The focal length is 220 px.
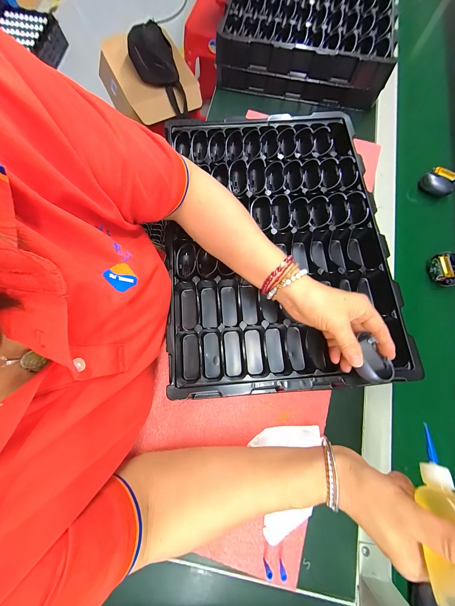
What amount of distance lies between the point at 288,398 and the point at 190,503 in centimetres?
16.5

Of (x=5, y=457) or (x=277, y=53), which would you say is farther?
(x=277, y=53)

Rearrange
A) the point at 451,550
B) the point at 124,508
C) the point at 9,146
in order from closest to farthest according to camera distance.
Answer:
the point at 9,146 → the point at 451,550 → the point at 124,508

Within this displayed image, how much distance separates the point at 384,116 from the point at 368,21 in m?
0.181

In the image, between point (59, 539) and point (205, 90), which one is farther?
point (205, 90)

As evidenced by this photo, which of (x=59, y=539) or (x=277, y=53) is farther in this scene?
(x=277, y=53)

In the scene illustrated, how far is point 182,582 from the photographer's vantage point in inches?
10.52

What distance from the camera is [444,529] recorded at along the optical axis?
15.0 centimetres

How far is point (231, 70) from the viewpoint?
428 mm

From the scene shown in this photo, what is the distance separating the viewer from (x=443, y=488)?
17.2cm

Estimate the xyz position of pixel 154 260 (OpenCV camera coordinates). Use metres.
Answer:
(-0.086, -0.050, 0.254)

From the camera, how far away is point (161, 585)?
0.270m

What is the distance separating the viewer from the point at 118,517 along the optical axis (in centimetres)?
18.7

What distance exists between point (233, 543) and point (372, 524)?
176mm

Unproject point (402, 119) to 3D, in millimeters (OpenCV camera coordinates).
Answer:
(529, -556, 655)

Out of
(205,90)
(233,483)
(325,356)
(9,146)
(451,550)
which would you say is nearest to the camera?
(9,146)

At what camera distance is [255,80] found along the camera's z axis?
17.29 inches

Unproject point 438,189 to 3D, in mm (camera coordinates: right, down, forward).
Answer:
(384, -206, 395)

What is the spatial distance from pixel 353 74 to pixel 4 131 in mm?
563

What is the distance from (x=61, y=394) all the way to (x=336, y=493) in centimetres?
25.5

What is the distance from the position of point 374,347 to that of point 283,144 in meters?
0.384

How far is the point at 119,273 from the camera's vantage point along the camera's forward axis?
0.197 metres

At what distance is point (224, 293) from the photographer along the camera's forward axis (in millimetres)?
352
